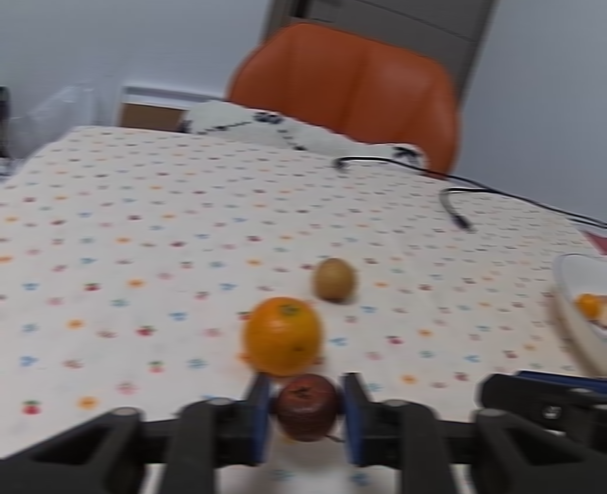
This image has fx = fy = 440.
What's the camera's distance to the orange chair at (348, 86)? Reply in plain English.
Maybe 89.6 centimetres.
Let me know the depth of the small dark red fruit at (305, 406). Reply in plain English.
About 13.3 centimetres.
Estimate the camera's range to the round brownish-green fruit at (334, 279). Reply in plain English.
Somewhere near 26.5 centimetres.
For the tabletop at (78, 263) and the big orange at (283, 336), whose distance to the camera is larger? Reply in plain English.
The tabletop is the more distant one.
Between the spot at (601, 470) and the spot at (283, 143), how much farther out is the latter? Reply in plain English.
Roughly 73.9 centimetres farther from the camera.
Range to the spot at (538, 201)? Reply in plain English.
About 127.8 centimetres.
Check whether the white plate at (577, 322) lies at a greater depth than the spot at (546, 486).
yes
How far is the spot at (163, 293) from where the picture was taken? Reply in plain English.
The camera is 23.9 centimetres from the spot at (163, 293).
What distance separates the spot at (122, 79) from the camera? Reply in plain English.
Its depth is about 150.4 centimetres.
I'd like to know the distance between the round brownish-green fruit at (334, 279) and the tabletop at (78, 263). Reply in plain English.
Around 15.8 centimetres.
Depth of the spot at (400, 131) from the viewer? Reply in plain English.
I'd say 87.4 centimetres.
